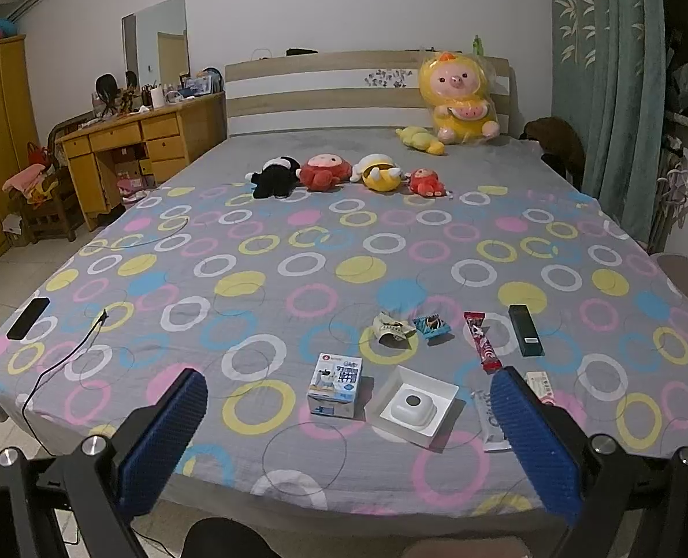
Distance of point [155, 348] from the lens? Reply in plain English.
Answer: The distance from the camera to point [155, 348] is 0.59 meters.
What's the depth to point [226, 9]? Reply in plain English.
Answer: Relative to the camera, point [226, 9] sits at a depth of 1.73 meters.
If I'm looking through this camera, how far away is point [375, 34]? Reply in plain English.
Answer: Measured from the camera, point [375, 34] is 1.77 meters away.
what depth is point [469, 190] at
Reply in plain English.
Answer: Point [469, 190] is at a depth of 1.16 meters.
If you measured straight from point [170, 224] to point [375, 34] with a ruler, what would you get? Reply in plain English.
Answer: The estimated distance from point [375, 34] to point [170, 224] is 1.66 meters.
